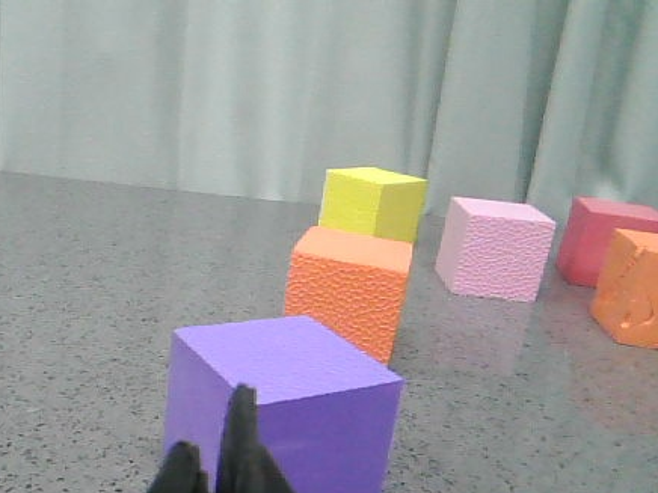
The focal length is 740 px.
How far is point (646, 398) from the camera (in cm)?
40.1
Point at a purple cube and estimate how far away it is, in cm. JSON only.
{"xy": [326, 395], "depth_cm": 23.4}
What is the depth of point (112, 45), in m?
0.719
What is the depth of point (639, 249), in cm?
46.1
